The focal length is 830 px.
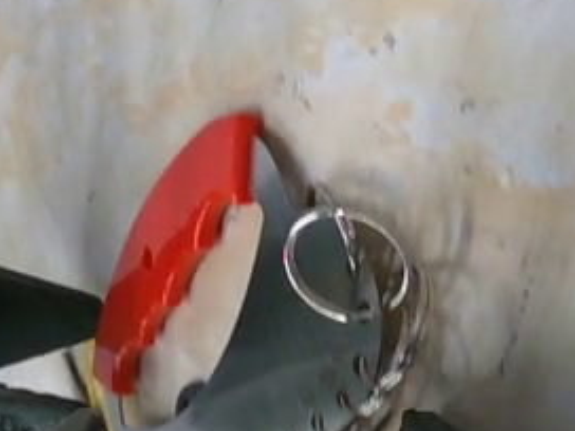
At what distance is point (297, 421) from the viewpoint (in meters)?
0.167

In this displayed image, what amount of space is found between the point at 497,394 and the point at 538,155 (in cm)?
3.9

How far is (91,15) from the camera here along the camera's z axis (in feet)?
0.841

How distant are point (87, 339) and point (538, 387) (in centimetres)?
17.1

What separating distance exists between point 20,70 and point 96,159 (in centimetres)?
7.7

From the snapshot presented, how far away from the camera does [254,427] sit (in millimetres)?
180

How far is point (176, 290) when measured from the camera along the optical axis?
0.710 ft

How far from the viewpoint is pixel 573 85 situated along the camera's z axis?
119 millimetres

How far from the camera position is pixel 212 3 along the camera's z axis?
0.652 feet

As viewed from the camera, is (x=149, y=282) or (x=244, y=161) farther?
(x=149, y=282)

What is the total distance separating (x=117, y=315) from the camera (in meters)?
0.243

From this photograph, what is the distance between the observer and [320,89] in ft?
0.548

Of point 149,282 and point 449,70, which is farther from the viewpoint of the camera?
point 149,282

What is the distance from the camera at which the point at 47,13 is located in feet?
0.940

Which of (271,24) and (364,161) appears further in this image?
(271,24)

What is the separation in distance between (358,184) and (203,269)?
0.064 meters

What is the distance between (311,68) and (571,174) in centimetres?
6.5

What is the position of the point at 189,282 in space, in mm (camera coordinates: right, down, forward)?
(-26, 18, 216)

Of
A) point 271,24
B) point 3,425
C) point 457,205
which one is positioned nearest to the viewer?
point 457,205

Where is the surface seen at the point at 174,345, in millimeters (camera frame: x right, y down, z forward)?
(-31, 36, 228)

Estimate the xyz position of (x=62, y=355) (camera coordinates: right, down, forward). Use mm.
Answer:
(-85, 53, 308)

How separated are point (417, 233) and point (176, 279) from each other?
8.5 cm

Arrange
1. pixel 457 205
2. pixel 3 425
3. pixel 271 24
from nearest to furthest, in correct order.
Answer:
pixel 457 205 → pixel 271 24 → pixel 3 425
